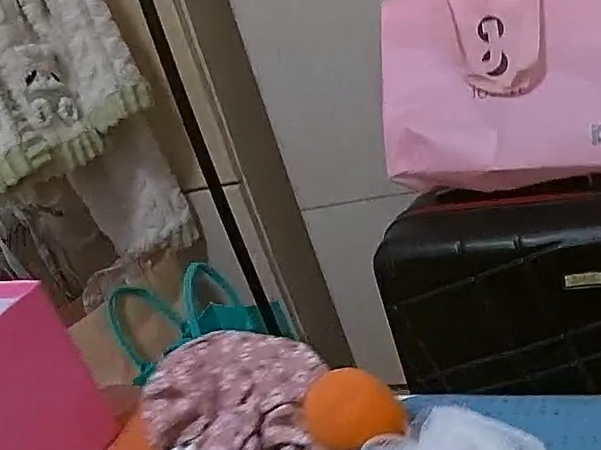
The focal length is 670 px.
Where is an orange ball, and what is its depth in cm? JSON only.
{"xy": [350, 408], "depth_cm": 28.8}
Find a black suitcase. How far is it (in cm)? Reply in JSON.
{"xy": [529, 291], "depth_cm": 79.9}
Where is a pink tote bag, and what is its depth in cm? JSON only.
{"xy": [503, 78], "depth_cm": 77.2}
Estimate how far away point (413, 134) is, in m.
0.83
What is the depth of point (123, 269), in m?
1.16
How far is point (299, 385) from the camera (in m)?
0.31
